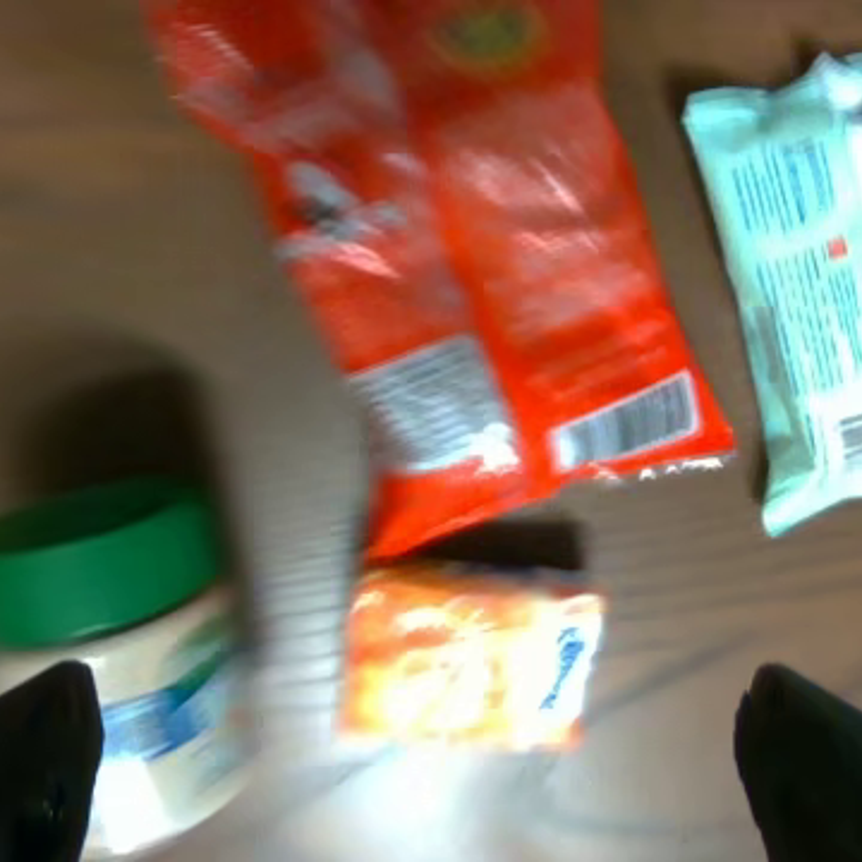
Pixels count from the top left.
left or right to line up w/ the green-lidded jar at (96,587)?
Left.

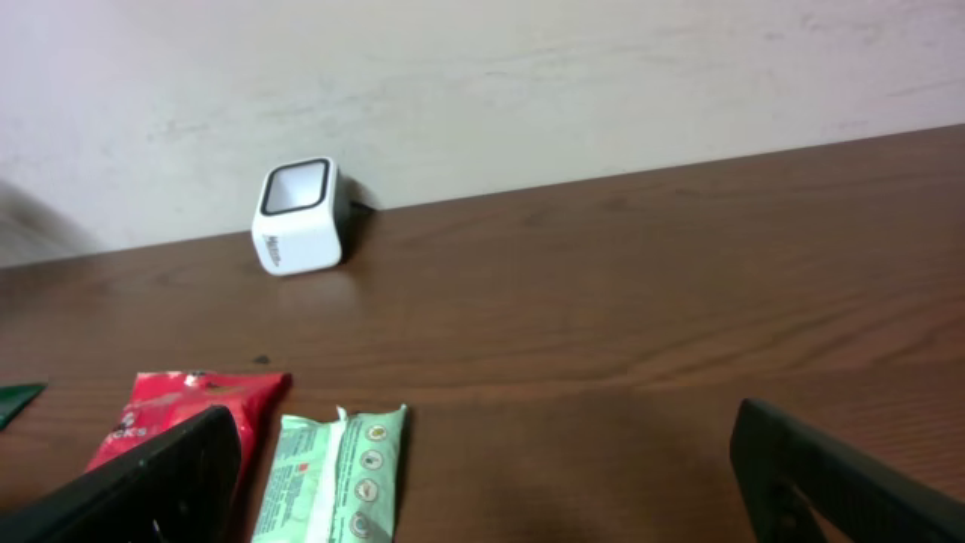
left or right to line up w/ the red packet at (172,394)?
Left.

